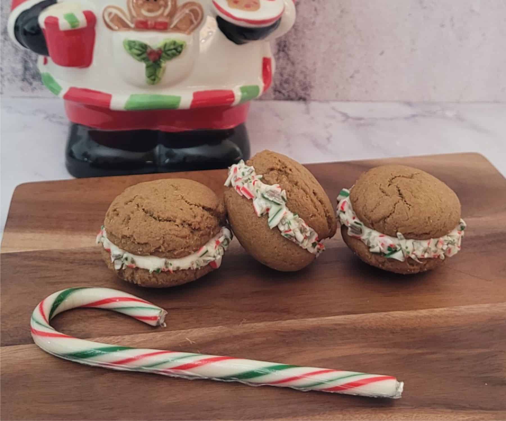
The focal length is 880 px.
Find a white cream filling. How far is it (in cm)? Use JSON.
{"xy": [169, 264], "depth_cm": 38.6}
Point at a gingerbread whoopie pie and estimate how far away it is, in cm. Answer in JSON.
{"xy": [164, 233], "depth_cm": 38.3}
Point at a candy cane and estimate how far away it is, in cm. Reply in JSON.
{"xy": [184, 358], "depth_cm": 36.0}
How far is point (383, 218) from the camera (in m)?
0.40
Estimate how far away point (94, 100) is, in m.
0.45
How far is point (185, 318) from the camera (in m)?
0.39
